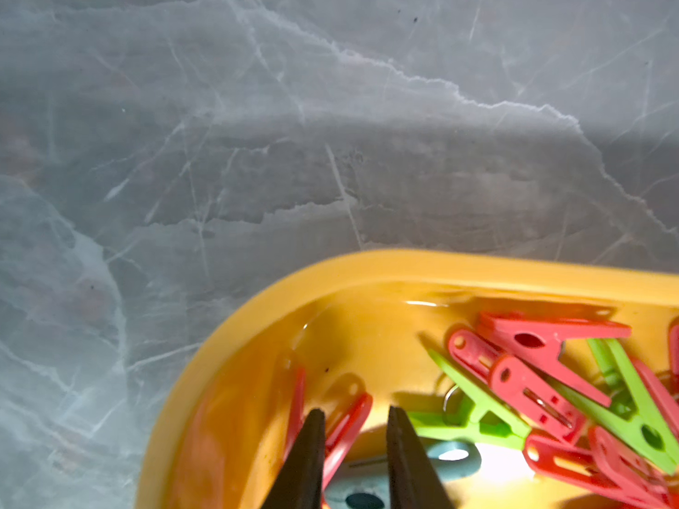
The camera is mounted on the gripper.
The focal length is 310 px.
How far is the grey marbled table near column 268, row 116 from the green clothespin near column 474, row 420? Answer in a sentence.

Between the grey marbled table near column 268, row 116 and the green clothespin near column 474, row 420, the distance is 13.0cm.

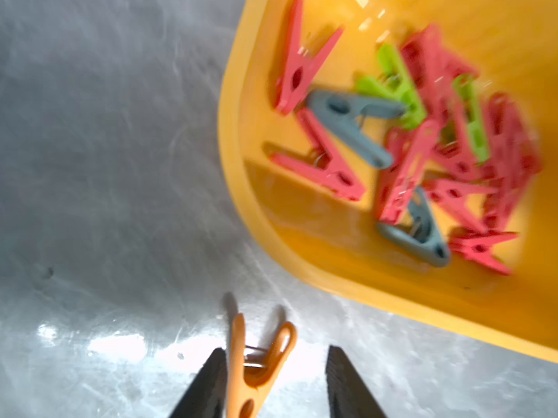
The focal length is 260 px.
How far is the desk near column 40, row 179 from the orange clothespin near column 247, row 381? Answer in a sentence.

Between the desk near column 40, row 179 and the orange clothespin near column 247, row 381, the distance is 13.0cm.

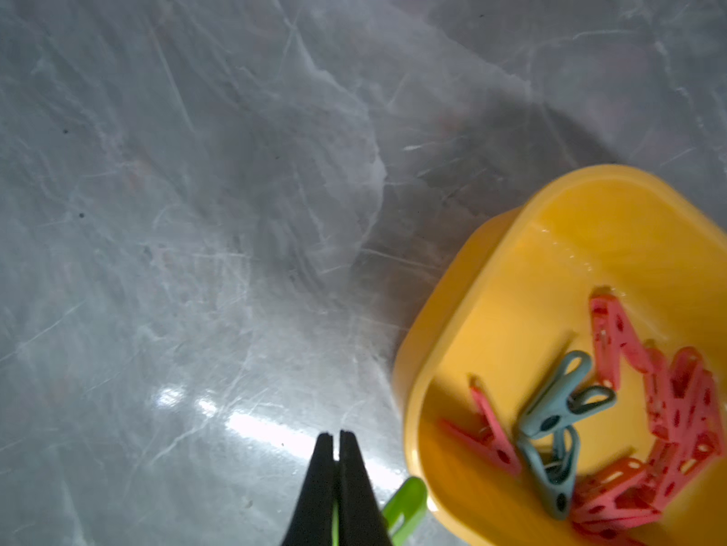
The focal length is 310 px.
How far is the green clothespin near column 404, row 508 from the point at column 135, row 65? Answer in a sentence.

Between the green clothespin near column 404, row 508 and the point at column 135, row 65, the distance is 23.3cm.

